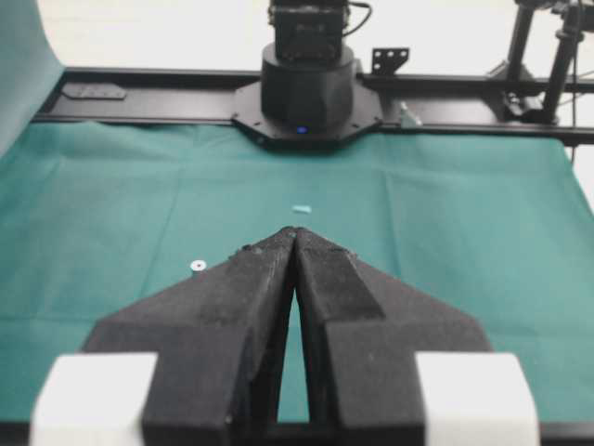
**Question:** For the log: distance between the spot at pixel (x=331, y=25) and the spot at pixel (x=461, y=152)?
(A) 8.7 inches
(B) 18.8 inches
**Answer:** (A) 8.7 inches

**Question:** Calculate the distance from the spot at pixel (x=215, y=359) to the spot at pixel (x=323, y=356).
**Answer:** 0.5 inches

**Question:** How far from the camera would you say the spot at pixel (x=81, y=210) is?
(A) 24.0 inches
(B) 11.8 inches
**Answer:** (A) 24.0 inches

**Question:** What depth would a depth sensor at the camera report for the spot at pixel (x=204, y=76)?
(A) 113.2 inches
(B) 205.3 inches
(C) 34.4 inches
(D) 62.4 inches
**Answer:** (C) 34.4 inches

**Question:** Distance from camera: which is greater, the spot at pixel (x=323, y=356) or the spot at pixel (x=331, y=25)?
(A) the spot at pixel (x=331, y=25)
(B) the spot at pixel (x=323, y=356)
**Answer:** (A) the spot at pixel (x=331, y=25)

**Question:** I want to know how far the spot at pixel (x=548, y=206) is from the camera.
(A) 15.4 inches
(B) 25.4 inches
**Answer:** (B) 25.4 inches

